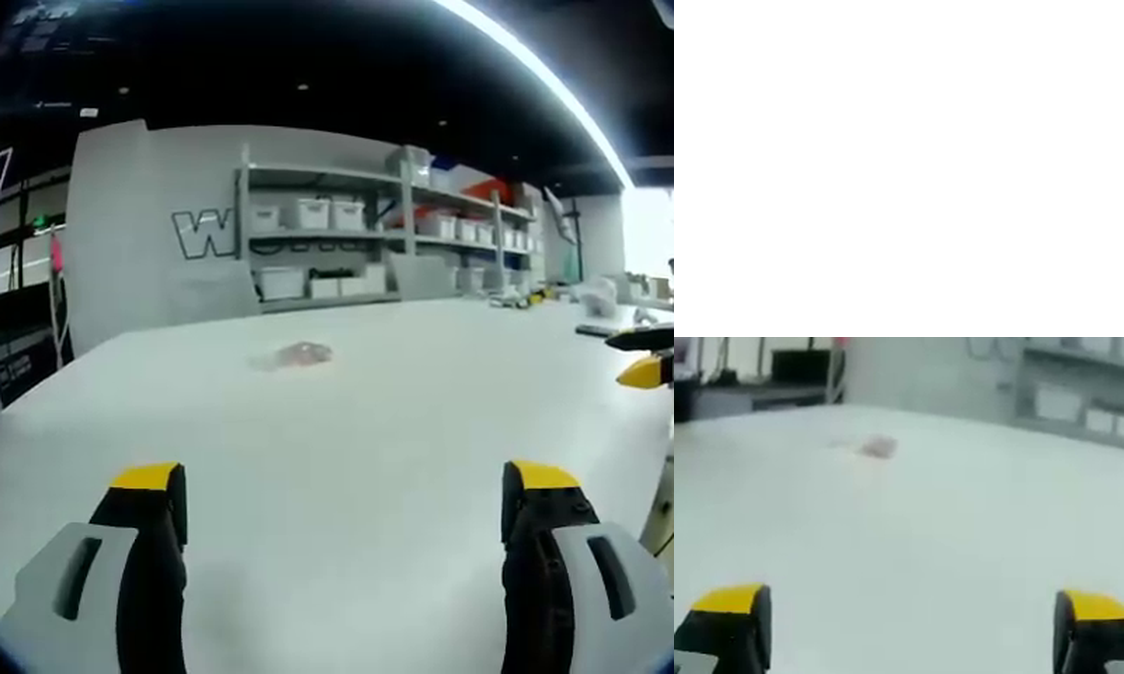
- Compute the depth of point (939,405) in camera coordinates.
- About 265.4 centimeters
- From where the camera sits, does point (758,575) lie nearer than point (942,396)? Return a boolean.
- True
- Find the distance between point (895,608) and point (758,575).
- About 10.3 centimeters
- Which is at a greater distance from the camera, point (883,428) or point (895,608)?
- Point (883,428)
